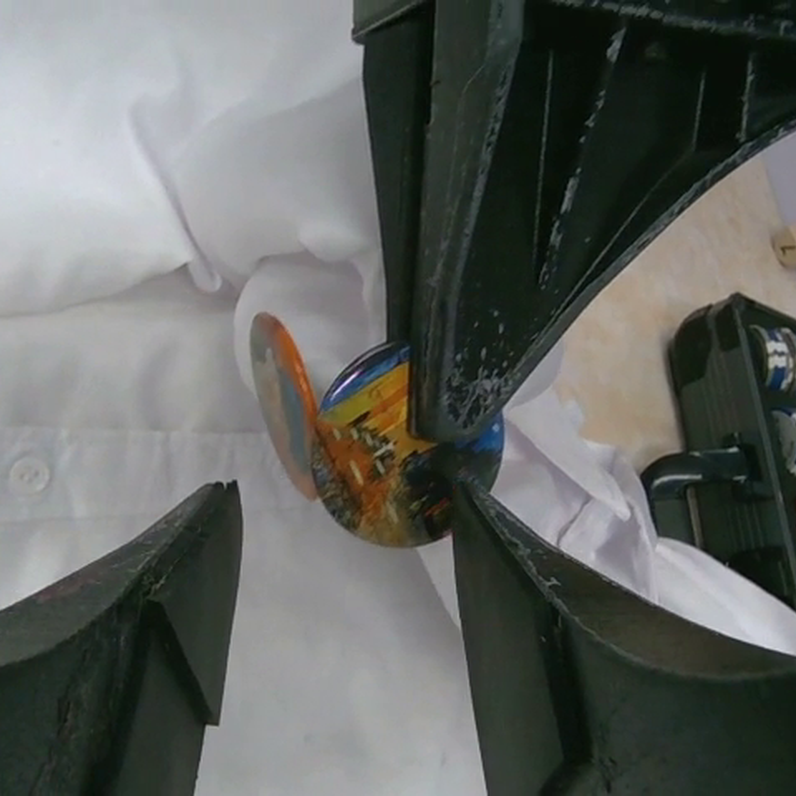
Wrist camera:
Which way must you shift to be aligned with the cloth located at (0, 194): left or right?
[A] right
[B] left
B
How far ahead along the tool axis is the cloth located at (0, 194) from the TCP?
[A] 7.4 cm
[B] 12.2 cm
[C] 4.6 cm
B
